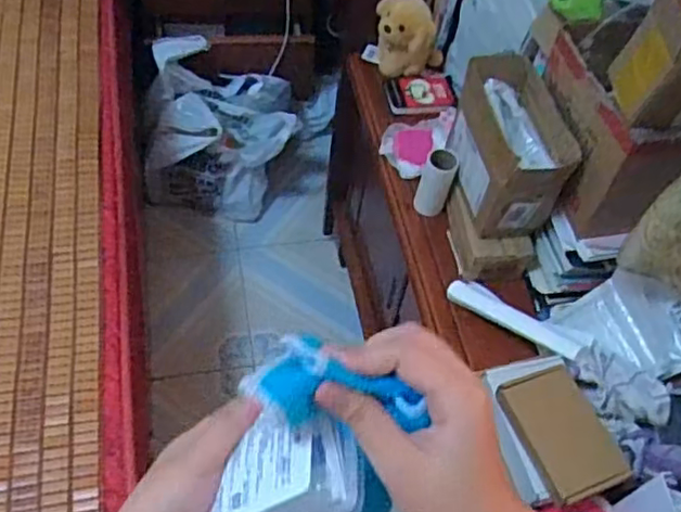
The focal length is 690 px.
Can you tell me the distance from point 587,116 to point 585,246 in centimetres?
16.7

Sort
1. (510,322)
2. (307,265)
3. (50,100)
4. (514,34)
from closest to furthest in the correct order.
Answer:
(510,322) → (514,34) → (50,100) → (307,265)

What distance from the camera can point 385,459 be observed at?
32.2cm

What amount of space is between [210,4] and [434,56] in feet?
2.52

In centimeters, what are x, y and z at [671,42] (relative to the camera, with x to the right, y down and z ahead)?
(31.6, -20.3, 66.2)

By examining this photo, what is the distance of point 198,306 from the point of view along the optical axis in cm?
156.8

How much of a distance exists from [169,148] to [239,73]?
0.29m

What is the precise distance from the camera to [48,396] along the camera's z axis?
2.926 feet

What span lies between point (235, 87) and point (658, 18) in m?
1.15

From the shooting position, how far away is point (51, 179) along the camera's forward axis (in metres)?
1.10

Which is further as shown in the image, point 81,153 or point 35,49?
point 35,49

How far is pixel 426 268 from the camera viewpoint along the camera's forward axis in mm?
986

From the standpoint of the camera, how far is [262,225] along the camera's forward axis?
1.75 meters

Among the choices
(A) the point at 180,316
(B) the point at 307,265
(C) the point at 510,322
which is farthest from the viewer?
(B) the point at 307,265

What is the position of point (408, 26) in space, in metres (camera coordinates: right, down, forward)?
(0.109, -0.369, 1.118)

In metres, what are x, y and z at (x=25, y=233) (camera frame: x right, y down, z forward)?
(-0.473, -0.033, 1.042)

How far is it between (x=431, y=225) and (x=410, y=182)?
3.30 inches

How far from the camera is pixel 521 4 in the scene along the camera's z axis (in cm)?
104.6

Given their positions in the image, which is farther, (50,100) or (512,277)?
(50,100)

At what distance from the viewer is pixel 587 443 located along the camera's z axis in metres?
0.75

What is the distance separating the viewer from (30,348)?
93.4 centimetres

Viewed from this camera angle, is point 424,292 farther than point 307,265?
No

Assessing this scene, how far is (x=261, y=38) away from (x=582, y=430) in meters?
1.30
